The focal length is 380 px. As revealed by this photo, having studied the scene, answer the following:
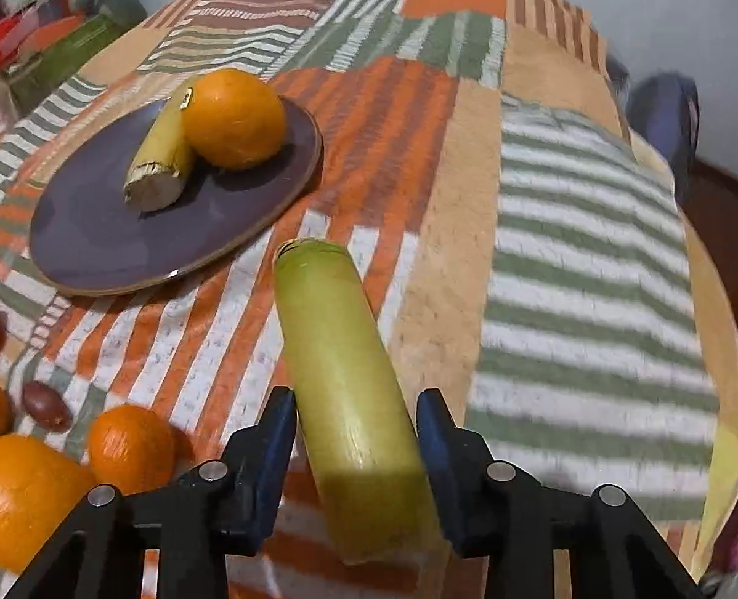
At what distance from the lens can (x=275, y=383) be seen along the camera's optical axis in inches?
5.65

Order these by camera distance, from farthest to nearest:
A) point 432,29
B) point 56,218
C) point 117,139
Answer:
point 432,29, point 117,139, point 56,218

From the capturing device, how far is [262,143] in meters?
0.186

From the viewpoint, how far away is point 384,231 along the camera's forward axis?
0.574 feet

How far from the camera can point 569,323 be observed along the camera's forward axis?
0.145 meters

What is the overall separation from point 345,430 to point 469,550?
5.3 centimetres

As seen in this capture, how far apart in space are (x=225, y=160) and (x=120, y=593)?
0.638 ft

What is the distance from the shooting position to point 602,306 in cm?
14.9

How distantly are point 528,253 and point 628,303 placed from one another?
0.055 metres

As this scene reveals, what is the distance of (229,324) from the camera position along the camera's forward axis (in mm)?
158

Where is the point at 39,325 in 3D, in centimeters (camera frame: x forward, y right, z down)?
(15.3, -18.4, 1.4)

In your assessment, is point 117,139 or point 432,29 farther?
point 432,29

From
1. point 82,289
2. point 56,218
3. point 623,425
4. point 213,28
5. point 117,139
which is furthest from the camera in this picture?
point 213,28

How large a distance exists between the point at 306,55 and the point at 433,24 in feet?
0.405

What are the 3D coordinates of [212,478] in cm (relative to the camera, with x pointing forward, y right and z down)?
(7.1, -3.4, 3.9)

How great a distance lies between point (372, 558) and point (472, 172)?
0.604ft

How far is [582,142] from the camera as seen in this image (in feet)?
0.693

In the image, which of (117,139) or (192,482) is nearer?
(192,482)

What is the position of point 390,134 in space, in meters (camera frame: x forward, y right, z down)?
(0.213, 0.013, -0.099)

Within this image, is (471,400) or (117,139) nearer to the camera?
(471,400)

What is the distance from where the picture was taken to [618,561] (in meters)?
0.046

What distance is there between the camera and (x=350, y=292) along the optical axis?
0.455 ft

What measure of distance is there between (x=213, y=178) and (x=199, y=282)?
7.7 centimetres
